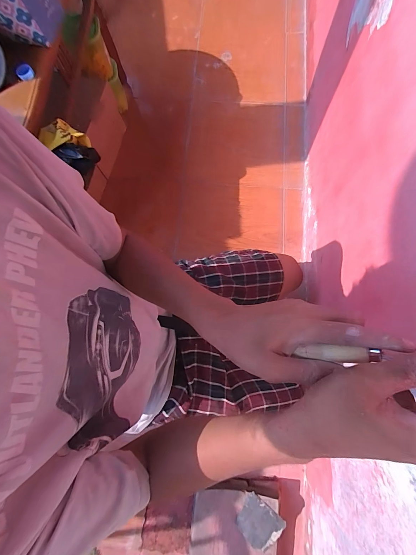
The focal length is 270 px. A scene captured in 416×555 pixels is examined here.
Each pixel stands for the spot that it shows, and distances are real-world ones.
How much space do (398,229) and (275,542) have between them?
864 mm

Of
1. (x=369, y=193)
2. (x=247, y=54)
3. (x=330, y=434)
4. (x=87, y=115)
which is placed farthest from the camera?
(x=247, y=54)

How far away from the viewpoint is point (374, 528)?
43.1 centimetres

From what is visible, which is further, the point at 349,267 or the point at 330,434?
the point at 349,267

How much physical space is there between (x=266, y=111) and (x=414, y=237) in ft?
3.315

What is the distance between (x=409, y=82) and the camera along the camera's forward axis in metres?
0.412

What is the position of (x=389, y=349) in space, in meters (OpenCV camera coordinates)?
(0.141, 0.055, 0.201)

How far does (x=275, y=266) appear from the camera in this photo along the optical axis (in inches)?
27.57

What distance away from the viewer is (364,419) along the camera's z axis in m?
0.176

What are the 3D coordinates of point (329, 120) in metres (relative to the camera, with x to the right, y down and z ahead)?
(0.372, -0.481, 0.792)

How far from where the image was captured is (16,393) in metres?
0.228

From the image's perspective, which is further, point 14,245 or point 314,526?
point 314,526

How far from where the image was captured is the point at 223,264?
0.685m

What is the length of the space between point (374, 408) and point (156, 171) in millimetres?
1159

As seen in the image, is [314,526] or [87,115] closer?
[314,526]

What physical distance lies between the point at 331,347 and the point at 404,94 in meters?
0.476

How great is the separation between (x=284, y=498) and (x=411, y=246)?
2.650 ft

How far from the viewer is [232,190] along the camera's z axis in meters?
1.070

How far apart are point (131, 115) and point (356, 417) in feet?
4.690

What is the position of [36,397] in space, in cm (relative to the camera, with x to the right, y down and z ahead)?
(-14.6, 10.3, 24.2)

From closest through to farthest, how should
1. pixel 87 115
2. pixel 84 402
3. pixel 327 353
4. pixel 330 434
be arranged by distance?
pixel 330 434
pixel 327 353
pixel 84 402
pixel 87 115

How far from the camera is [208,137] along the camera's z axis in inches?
46.36

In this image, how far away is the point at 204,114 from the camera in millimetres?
1203
